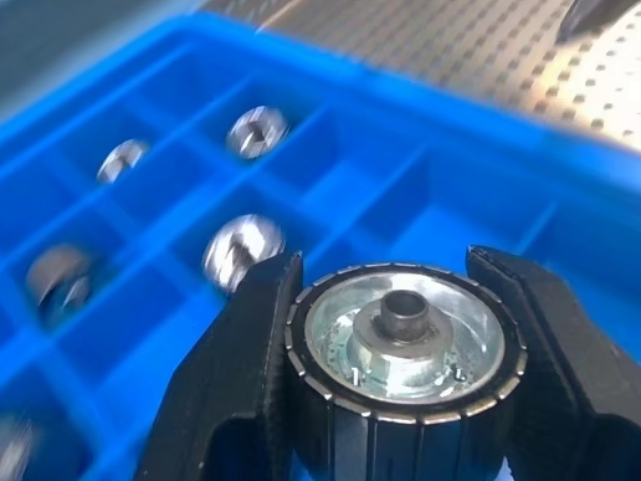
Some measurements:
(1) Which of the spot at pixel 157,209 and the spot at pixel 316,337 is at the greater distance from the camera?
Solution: The spot at pixel 157,209
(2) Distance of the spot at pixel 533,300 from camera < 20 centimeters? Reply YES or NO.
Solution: YES
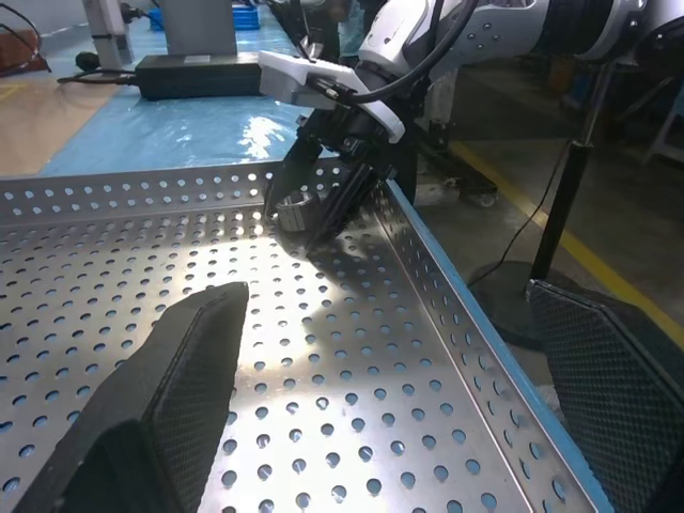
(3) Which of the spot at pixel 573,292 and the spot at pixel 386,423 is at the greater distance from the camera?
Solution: The spot at pixel 386,423
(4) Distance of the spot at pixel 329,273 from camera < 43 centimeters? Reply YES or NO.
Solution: YES
